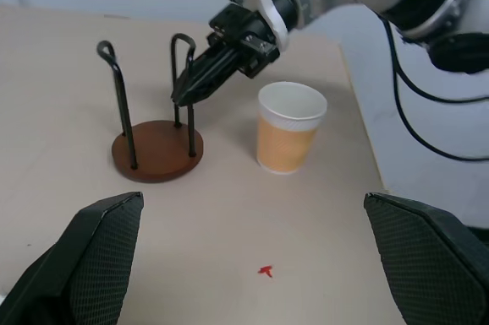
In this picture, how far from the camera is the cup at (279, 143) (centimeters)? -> 35.0 cm
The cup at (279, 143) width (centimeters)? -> 6.0 cm
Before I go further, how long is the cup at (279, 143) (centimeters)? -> 10.0 cm
